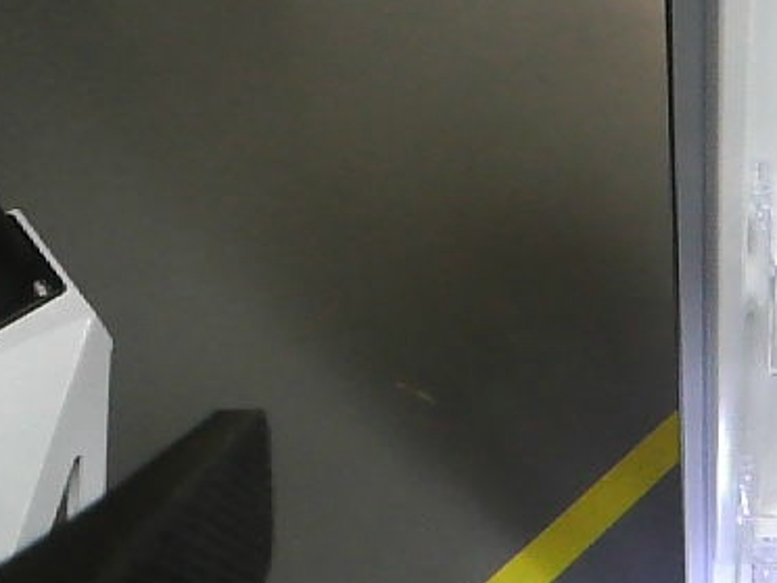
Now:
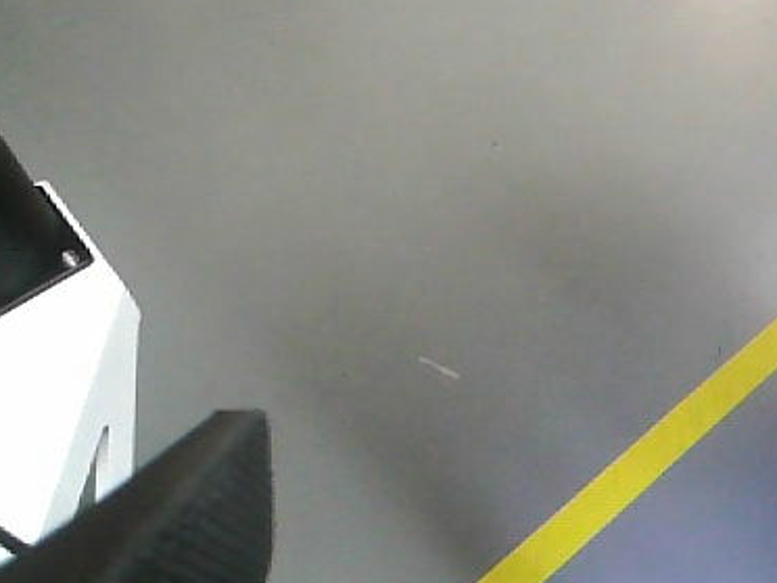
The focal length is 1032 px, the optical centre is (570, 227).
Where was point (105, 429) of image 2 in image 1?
[76, 459]
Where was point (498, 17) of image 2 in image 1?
[474, 41]
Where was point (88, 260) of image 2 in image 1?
[59, 289]
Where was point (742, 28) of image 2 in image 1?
hidden
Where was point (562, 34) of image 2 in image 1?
[539, 57]
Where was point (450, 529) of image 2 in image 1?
[426, 555]
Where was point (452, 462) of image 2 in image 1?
[428, 487]
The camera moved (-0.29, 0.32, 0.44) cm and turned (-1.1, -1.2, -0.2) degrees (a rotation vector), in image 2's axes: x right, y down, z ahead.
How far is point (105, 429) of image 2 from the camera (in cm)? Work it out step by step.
Match in image 1: (76, 459)
Lens distortion: small
With the camera's turn undone = (76, 459) rotated by (1.1, 1.2, 0.2) degrees = (103, 434)
Disparity in y = 434 - 429 = 5 px, too small to triangulate
Estimated depth ≈ 50.6 cm
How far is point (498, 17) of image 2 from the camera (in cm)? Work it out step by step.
Match in image 1: (474, 41)
Lens distortion: small
With the camera's turn undone = (474, 41) rotated by (1.1, 1.2, 0.2) degrees = (496, 21)
Disparity in y = 21 - 17 = 4 px, too small to triangulate
Estimated depth ≈ 205.2 cm
